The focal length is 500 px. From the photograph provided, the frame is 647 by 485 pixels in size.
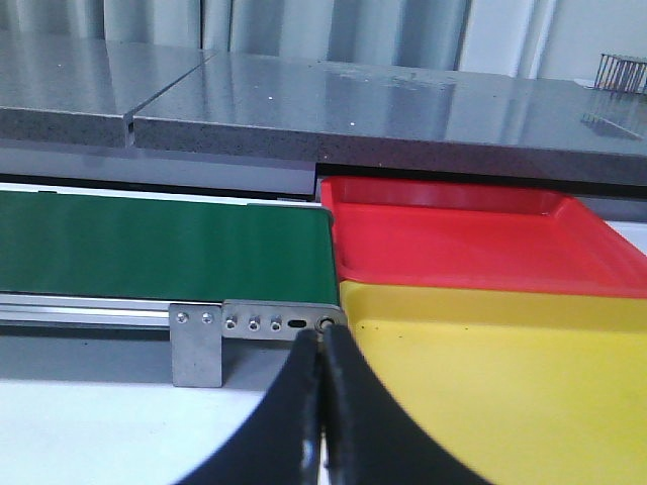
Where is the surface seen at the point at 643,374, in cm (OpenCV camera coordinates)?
(25.2, 11.2, 39.1)

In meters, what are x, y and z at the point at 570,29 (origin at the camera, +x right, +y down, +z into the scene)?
(0.576, -0.463, 1.156)

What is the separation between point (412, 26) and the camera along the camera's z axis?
3.846 ft

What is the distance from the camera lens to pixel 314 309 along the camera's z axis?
32.2 centimetres

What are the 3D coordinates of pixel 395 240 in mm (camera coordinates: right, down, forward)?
(85, 12, 562)

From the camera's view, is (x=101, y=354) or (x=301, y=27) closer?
(x=101, y=354)

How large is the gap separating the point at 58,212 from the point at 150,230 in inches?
3.26

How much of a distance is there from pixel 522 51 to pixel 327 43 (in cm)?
45.3

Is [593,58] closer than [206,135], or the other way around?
[206,135]

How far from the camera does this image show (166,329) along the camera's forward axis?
327mm

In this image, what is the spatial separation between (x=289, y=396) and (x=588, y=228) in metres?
0.591

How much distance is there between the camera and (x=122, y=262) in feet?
1.154

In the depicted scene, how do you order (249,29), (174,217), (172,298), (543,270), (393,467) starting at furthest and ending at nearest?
(249,29)
(543,270)
(174,217)
(172,298)
(393,467)

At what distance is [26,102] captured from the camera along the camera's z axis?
59.9cm

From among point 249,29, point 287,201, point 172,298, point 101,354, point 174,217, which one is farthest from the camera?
point 249,29

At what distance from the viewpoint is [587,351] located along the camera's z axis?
41.1cm

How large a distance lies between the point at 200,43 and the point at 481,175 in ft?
2.577

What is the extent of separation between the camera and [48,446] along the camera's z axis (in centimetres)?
29.6

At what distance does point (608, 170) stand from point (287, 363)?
2.113 ft

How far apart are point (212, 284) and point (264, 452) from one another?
10.88 inches

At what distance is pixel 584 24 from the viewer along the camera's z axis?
3.786ft

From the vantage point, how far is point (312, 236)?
0.408 meters

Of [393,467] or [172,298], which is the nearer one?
[393,467]
